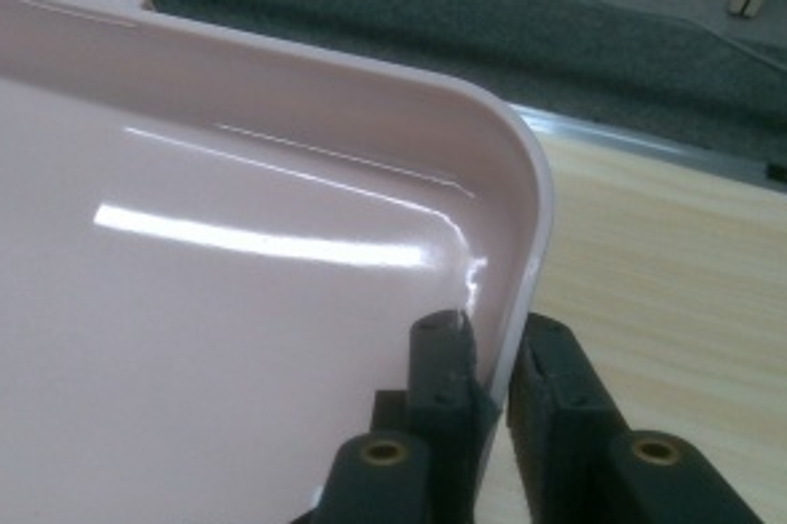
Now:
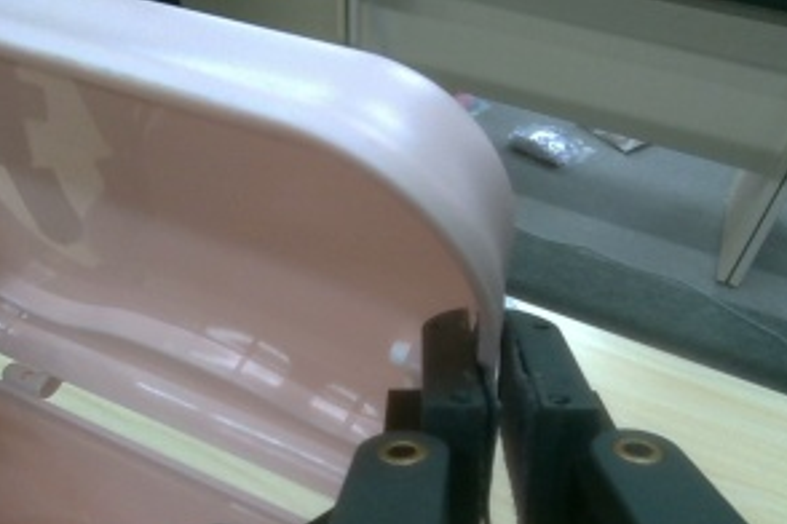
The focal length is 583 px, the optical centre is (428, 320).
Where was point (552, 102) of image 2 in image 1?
out of view
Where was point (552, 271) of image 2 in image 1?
[527, 27]
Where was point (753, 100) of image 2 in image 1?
out of view
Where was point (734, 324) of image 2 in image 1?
[749, 68]
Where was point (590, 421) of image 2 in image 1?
on the gripper
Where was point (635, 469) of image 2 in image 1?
on the gripper
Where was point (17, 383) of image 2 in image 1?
out of view
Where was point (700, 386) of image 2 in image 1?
[743, 220]
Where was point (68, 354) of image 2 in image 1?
out of view
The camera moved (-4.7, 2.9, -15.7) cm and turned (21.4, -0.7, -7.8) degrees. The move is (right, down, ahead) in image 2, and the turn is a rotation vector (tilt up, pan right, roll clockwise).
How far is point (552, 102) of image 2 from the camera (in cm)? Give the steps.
Same point in image 1: out of view, so can't triangulate
Depth by eye ~ 143.3 cm
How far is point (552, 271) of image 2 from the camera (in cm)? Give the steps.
Same point in image 1: (527, 27)
Lens distortion: small
Without the rotation = (527, 27) rotated by (-21.4, 0.7, 7.8) degrees = (545, 280)
Parallax in y = 280 - 271 = 9 px, too small to triangulate
Depth by eye ~ 147.4 cm
